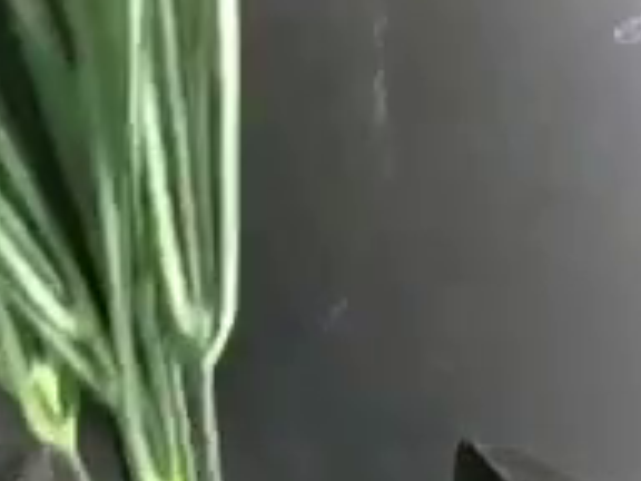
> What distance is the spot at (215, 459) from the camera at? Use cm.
Looks like 14.0 centimeters.
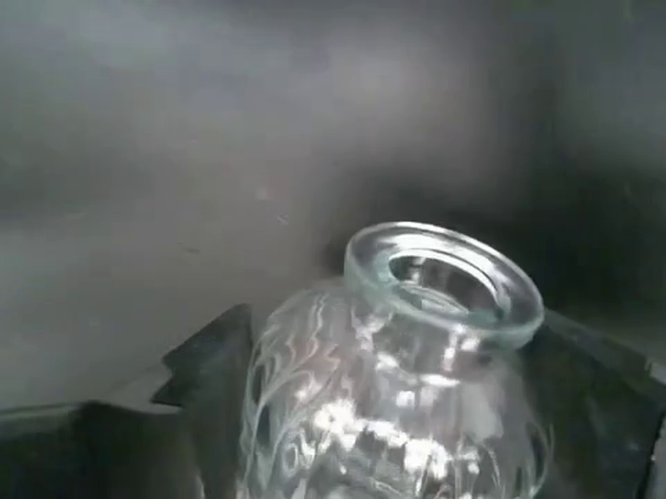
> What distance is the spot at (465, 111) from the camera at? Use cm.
Looks like 10.7 centimeters.
